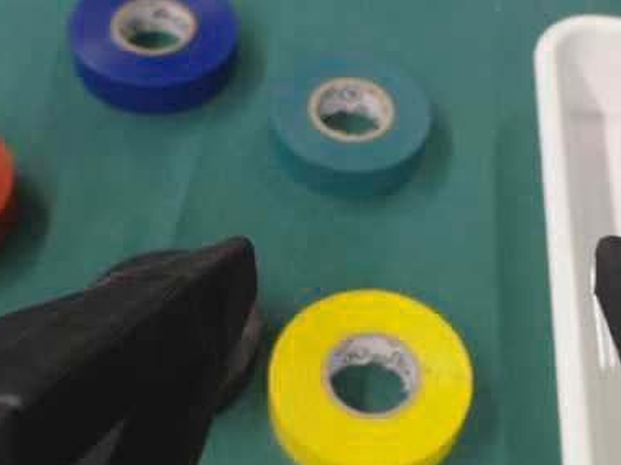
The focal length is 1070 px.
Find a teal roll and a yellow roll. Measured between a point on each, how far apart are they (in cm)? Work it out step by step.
Teal roll: pixel (350, 117), depth ≈ 48.6 cm
Yellow roll: pixel (355, 451), depth ≈ 37.0 cm
Offset in the image plane ≈ 12.8 cm
Depth offset = 48.6 − 37.0 = 11.6 cm
Straight-line distance = √(offset in the image plane² + depth offset²) = √(12.8² + 11.6²) = 17.3 cm
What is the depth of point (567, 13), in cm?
55.8
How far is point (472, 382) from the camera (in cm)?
41.4
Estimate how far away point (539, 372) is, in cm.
42.1
